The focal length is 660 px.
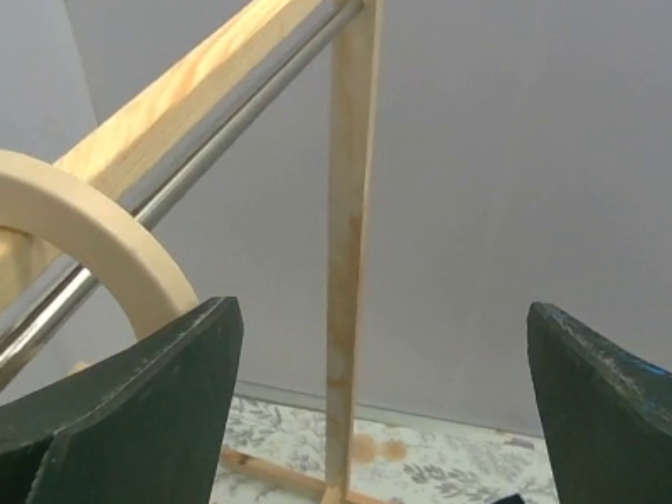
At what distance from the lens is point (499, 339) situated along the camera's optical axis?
0.709 metres

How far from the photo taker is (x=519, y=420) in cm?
78.6

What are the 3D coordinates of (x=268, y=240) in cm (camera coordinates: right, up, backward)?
(-6.8, 1.2, -68.6)

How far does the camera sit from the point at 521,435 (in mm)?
779

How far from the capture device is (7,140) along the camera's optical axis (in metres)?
0.521

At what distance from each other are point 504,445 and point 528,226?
0.300m

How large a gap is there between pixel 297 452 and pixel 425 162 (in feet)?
1.241

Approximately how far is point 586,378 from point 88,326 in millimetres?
652

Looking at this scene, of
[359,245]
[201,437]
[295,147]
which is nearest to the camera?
[201,437]

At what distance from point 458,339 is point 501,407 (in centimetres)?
12.1

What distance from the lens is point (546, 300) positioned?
0.658 meters

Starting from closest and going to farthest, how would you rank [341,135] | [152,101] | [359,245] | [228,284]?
[152,101] < [341,135] < [359,245] < [228,284]

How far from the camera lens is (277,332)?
778mm

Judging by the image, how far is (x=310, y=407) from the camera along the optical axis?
812 millimetres

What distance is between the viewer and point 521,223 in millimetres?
604

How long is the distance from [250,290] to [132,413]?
0.654m

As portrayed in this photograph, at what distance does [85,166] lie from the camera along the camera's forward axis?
160 millimetres

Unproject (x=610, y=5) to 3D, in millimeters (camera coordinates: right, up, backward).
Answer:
(200, 179, -461)

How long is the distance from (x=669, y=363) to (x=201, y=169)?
24.49 inches

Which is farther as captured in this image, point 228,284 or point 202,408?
point 228,284

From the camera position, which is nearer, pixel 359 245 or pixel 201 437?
pixel 201 437

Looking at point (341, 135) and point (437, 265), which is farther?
point (437, 265)

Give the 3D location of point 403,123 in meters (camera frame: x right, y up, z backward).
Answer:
(0.059, 0.110, -0.565)
